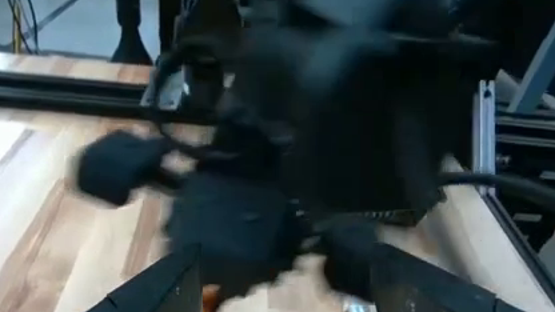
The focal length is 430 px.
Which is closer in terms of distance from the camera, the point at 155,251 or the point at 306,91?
the point at 306,91

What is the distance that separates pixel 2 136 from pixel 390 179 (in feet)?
1.725

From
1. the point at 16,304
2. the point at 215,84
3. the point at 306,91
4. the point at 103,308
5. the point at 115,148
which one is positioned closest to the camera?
the point at 103,308

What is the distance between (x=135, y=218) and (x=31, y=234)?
0.097 m

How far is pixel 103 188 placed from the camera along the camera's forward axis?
23.2 centimetres

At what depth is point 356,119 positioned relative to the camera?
0.135m

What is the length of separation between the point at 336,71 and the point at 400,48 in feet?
0.074

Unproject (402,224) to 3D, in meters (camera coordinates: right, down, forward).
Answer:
(0.136, 0.076, 0.480)

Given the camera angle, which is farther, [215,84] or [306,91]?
[215,84]

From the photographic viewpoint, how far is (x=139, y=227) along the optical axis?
0.418m

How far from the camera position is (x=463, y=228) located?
493mm

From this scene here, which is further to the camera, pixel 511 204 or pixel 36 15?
pixel 36 15

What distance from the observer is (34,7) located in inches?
131.45

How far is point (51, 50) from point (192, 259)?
3119mm

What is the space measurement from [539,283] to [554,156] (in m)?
0.290

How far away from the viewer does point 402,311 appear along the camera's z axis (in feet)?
0.292

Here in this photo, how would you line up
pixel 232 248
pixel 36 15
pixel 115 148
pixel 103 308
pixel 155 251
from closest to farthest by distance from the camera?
pixel 103 308 < pixel 232 248 < pixel 115 148 < pixel 155 251 < pixel 36 15

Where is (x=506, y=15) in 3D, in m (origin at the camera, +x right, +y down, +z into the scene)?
(0.270, -0.166, 0.541)

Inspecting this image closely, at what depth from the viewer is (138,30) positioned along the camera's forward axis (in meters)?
2.672

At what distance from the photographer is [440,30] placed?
0.466ft

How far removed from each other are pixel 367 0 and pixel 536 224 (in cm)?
71.7

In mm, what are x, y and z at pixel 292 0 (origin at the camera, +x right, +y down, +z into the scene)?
(5, -58, 166)

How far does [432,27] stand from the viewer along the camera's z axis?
0.141m
